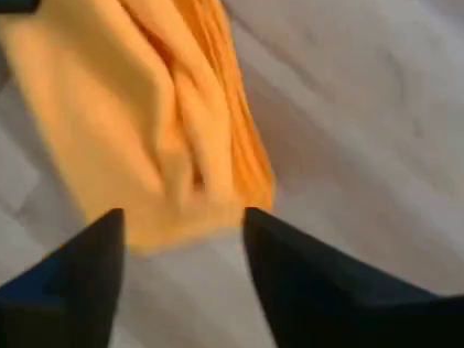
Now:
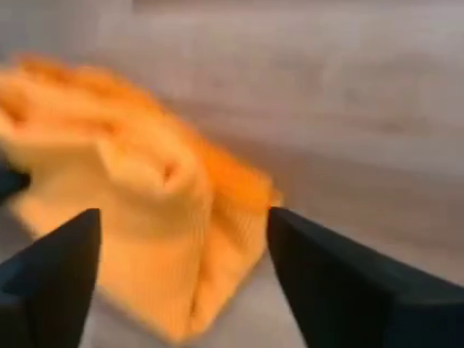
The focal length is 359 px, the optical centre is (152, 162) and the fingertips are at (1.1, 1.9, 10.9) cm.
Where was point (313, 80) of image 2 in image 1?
[402, 95]
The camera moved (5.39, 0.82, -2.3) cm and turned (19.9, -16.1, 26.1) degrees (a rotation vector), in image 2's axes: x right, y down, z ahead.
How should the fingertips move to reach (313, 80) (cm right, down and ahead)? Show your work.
Same point in image 1: (402, 95)
Lens distortion: small
Corrected for the turn = (402, 95) rotated by (-19.9, 16.1, -26.1) degrees = (520, 67)
Shift in x = 520 - 313 = 207 px
Pixels from centre = 520 - 152 = 368 px
Depth = (focal length * move right - pixels from centre * move ahead) / shift = (359 * 5.39 - 368 * (-2.3)) / 207 = (1935.01 - (-846.4)) / 207 = 2781.41 / 207 = 13.4 cm
Right of the camera = (x - centre x) * depth / focal length = (313 - 152) * 13.4 / 359 = 6.0 cm
Down from the camera = (y - centre y) * depth / focal length = (80 - 162) * 13.4 / 359 = -3.1 cm
Offset = (right, down, depth) - fingertips = (6.0, -3.1, 13.4) - (1.1, 1.9, 10.9) = (4.9, -5.0, 2.5) cm
Is that point where the fingertips would close? no
